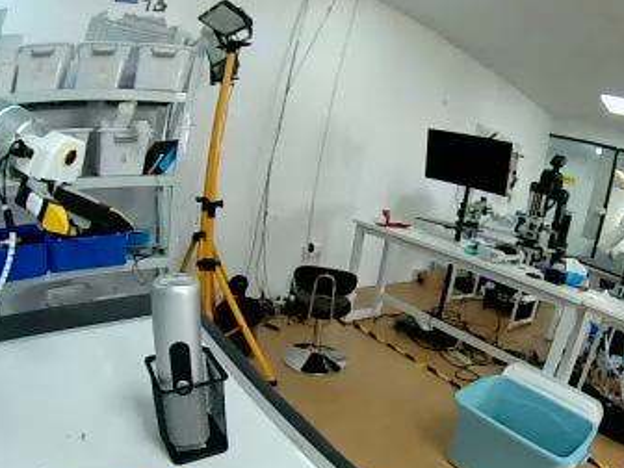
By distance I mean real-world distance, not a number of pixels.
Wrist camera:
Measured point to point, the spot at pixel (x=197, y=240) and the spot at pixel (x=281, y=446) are 187.4 cm apart.
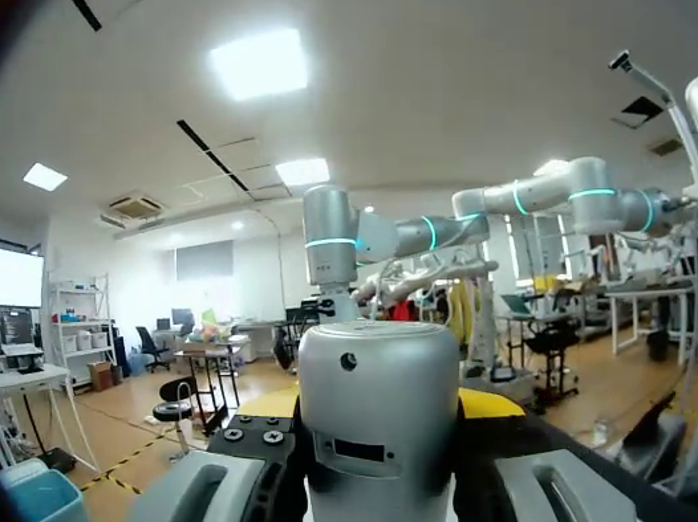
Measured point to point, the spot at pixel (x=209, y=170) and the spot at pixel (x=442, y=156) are 282.1 cm apart.
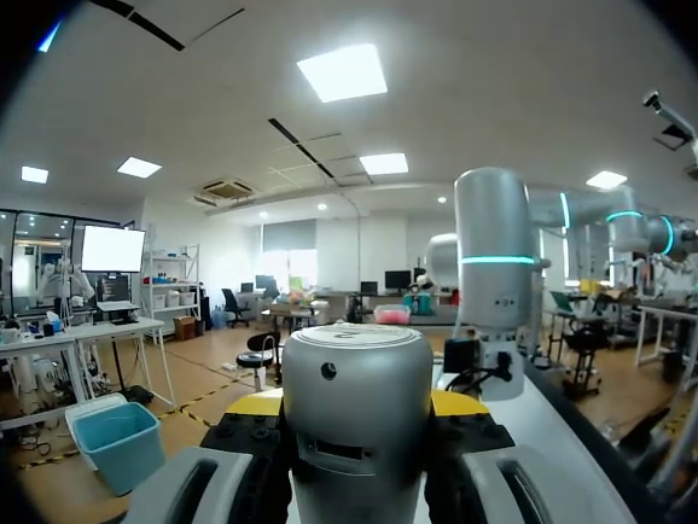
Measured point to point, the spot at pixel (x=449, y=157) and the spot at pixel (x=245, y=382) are 364.9 cm apart.
